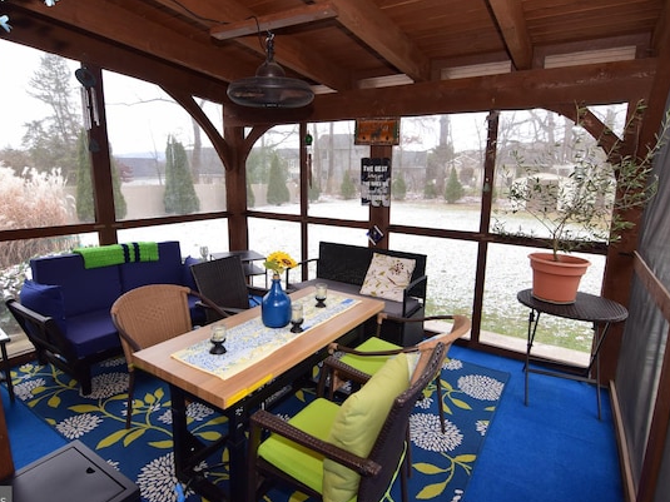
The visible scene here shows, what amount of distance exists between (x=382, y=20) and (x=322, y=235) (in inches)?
96.2

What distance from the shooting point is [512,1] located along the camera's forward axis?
2.26m

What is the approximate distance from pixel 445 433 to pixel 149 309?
6.93ft

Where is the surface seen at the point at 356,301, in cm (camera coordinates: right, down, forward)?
(16, 37, 290)

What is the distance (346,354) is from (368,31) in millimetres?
2160

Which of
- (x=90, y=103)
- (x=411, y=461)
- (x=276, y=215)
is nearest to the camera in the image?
(x=411, y=461)

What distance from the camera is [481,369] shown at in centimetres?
344

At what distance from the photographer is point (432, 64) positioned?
3677mm

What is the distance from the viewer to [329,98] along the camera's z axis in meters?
4.11

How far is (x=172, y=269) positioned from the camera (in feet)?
13.0

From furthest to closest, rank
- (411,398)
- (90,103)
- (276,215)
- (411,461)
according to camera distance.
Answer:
(276,215)
(90,103)
(411,461)
(411,398)

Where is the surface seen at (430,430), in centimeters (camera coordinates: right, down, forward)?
(64, 120, 264)

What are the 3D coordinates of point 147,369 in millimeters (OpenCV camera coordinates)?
(-917, 579, 1881)

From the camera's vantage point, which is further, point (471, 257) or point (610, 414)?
point (471, 257)

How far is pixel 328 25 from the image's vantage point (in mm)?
2987

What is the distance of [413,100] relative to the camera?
12.0 ft

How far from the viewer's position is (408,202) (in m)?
4.02

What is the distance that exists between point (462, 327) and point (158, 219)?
348 cm

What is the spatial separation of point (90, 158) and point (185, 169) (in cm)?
111

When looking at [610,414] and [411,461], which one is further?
[610,414]

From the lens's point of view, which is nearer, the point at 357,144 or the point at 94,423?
the point at 94,423

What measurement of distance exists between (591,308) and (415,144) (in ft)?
6.89

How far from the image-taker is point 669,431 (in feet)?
5.23
